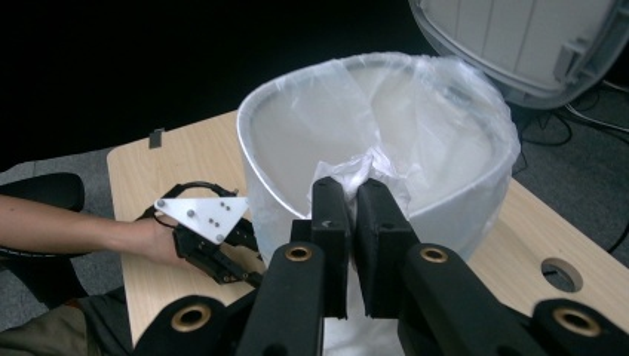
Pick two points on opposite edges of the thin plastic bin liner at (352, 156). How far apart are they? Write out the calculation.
True size ≈ 19.8 cm
Opposite edges: (243, 160), (519, 152)
Size in pixels = √((519 − 243)² + (160 − 152)²) = 276 px
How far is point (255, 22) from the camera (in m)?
1.232
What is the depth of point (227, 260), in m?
0.365
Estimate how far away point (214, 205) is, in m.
0.319
